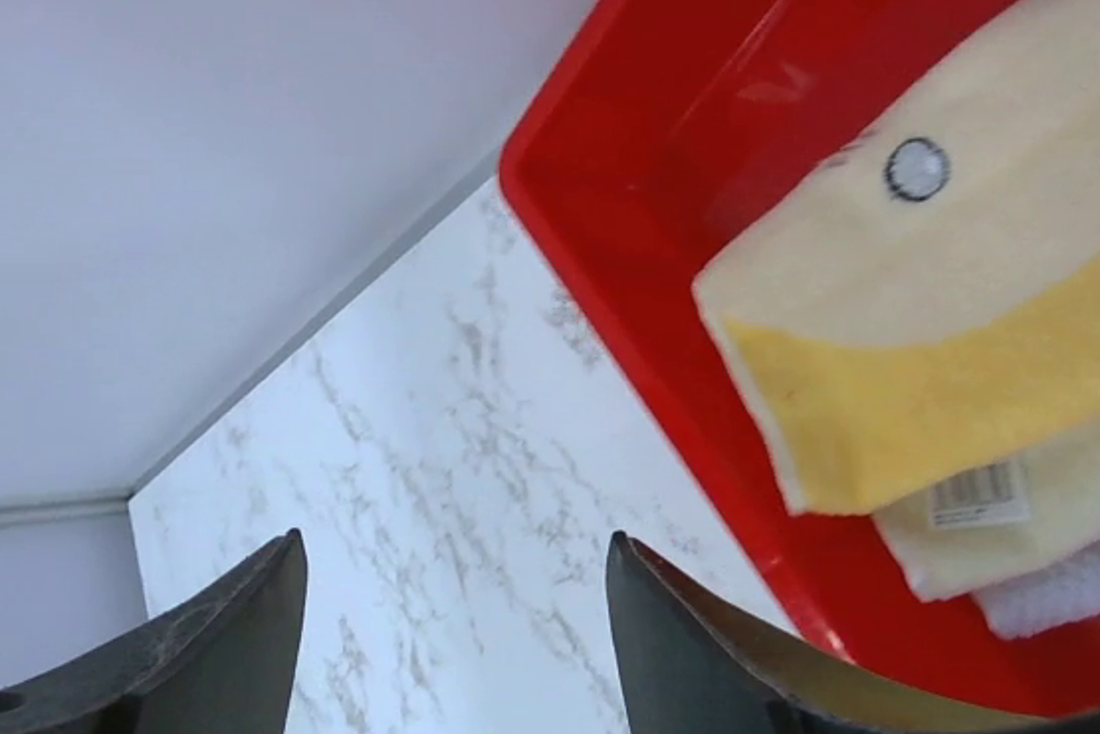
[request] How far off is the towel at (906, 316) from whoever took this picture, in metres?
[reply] Around 0.258m.
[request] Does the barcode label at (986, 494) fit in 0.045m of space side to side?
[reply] Yes.
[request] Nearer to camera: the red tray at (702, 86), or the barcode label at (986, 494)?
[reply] The barcode label.
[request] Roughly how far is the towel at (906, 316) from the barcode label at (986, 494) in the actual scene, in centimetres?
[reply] Around 6.4cm.
